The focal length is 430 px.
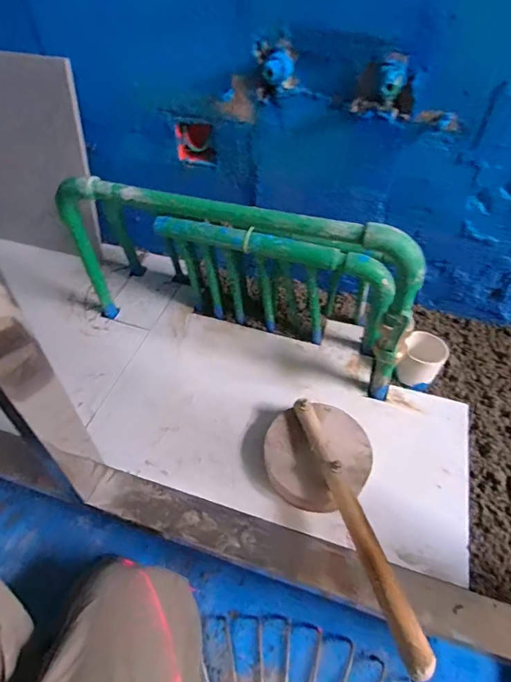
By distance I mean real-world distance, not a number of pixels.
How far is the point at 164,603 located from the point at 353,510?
289mm

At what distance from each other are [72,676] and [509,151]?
883mm

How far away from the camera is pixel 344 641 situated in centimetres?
70.7

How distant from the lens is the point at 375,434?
0.725m

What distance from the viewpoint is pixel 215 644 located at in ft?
2.293

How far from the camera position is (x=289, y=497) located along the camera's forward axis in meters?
0.597

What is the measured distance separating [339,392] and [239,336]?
8.44 inches

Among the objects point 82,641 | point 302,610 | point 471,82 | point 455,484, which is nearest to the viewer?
point 82,641

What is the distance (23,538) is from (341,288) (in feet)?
2.590

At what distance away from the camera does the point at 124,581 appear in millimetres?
574

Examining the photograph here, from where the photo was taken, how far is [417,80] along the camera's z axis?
2.008 feet

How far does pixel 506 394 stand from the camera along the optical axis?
757mm

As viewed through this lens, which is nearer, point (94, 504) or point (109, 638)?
point (109, 638)

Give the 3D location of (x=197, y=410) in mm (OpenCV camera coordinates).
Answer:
(-99, 119, 735)

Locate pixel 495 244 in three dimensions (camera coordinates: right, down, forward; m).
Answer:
(0.414, -0.166, 0.749)

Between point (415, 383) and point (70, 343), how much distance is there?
0.637m

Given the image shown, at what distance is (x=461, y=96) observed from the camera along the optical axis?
604mm

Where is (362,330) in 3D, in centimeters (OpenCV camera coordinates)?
(21.4, -2.1, 86.8)

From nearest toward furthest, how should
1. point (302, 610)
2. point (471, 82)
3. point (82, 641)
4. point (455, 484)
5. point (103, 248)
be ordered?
point (82, 641)
point (471, 82)
point (455, 484)
point (302, 610)
point (103, 248)

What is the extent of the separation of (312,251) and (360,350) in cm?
24.2

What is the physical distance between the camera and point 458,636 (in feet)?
1.735

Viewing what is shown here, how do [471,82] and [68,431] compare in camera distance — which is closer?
[471,82]

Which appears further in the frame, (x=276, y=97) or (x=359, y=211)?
(x=359, y=211)
